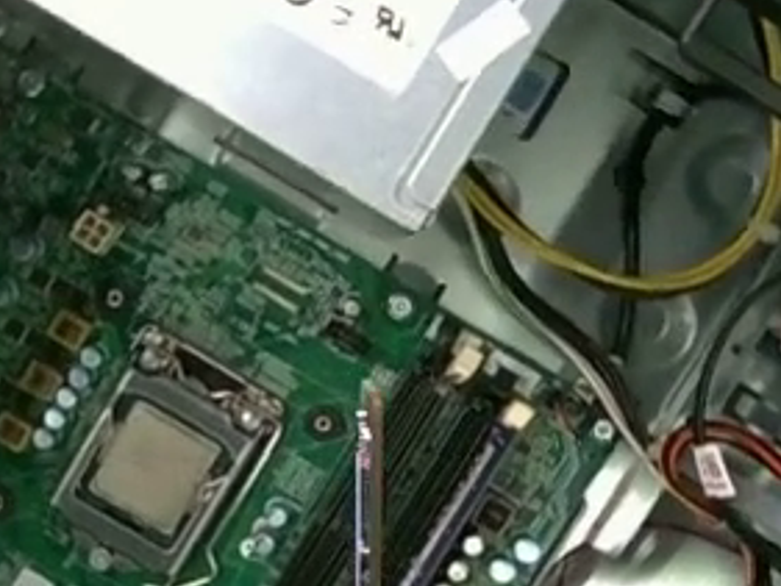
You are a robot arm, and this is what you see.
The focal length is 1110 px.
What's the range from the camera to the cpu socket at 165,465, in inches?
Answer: 13
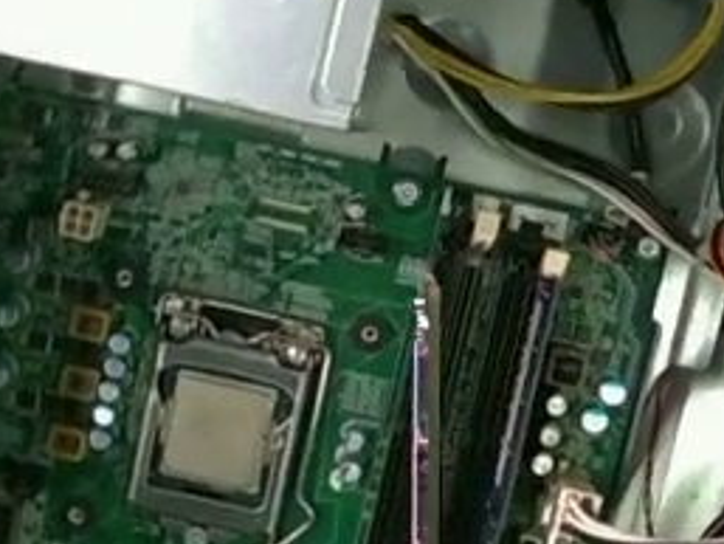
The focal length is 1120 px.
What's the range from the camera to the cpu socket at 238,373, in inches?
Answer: 13
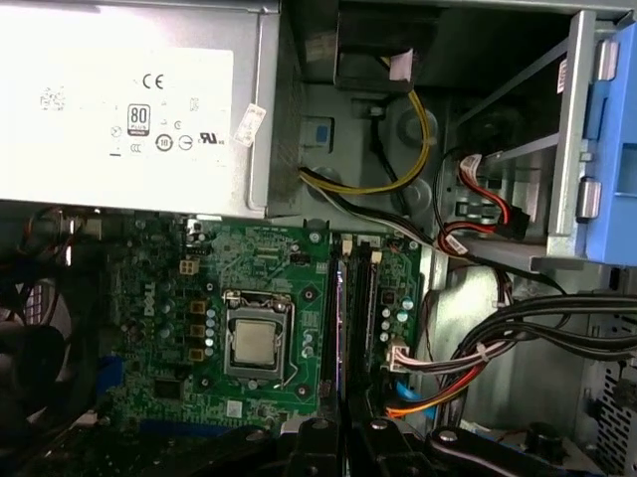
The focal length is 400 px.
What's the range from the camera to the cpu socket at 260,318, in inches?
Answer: 12
